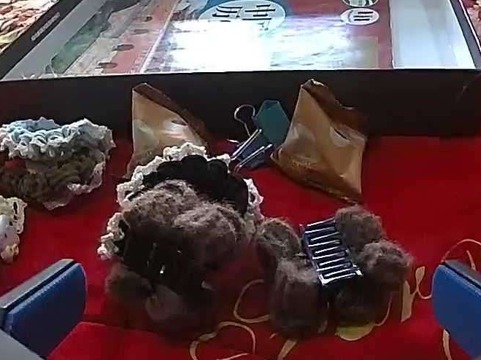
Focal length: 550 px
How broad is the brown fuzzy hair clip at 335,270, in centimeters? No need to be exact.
5 cm

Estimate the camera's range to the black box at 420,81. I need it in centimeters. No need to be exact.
27 cm

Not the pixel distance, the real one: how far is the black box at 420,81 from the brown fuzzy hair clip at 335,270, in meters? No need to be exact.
0.12 m

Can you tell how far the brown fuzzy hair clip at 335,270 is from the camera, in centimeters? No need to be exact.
19 cm

